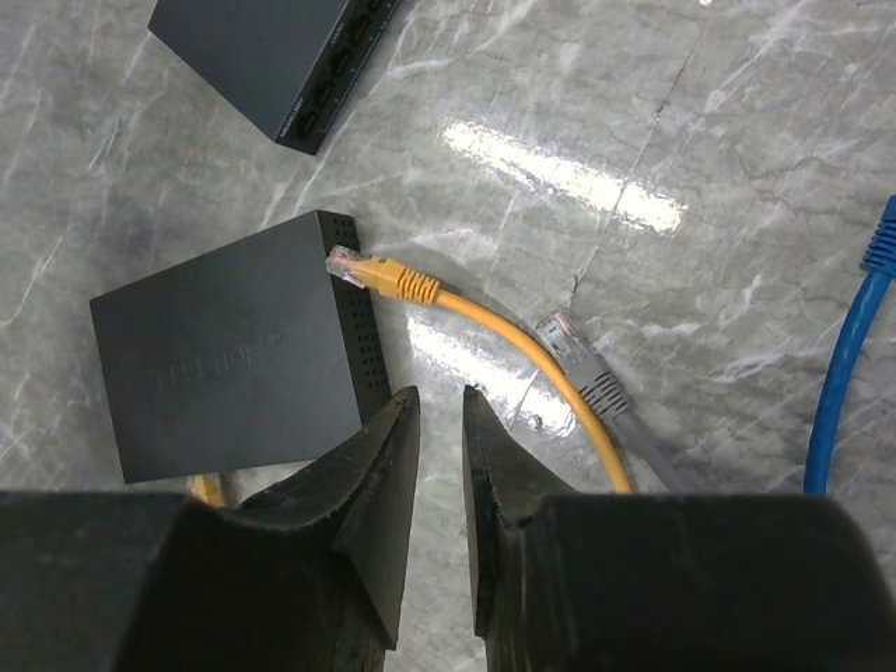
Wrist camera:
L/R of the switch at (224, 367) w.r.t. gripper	left
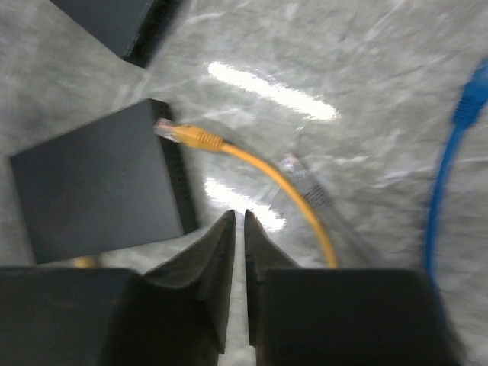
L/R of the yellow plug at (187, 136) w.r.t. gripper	left
